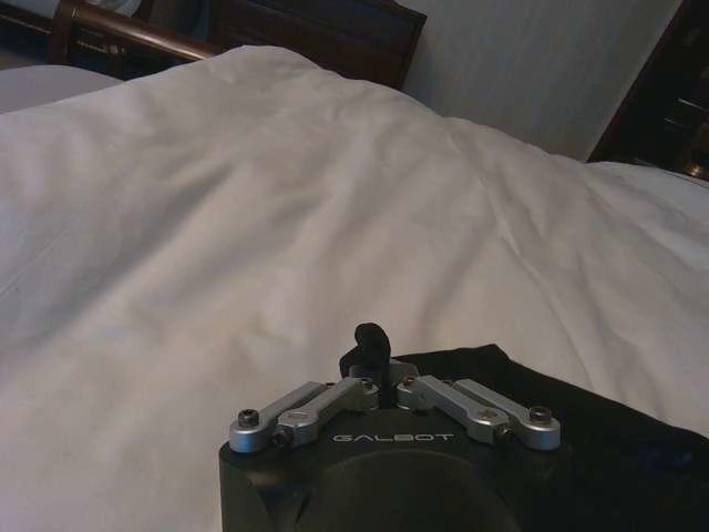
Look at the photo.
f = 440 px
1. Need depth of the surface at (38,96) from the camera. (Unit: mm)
Estimated at 857 mm.
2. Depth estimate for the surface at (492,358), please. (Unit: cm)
It's about 27.2 cm away.
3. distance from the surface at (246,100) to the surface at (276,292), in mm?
Just about 462 mm.
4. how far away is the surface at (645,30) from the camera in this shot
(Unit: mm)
I'd say 2803 mm.
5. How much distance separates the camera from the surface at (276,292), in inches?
Its depth is about 11.2 in.
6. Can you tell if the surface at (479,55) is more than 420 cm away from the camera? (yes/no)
No
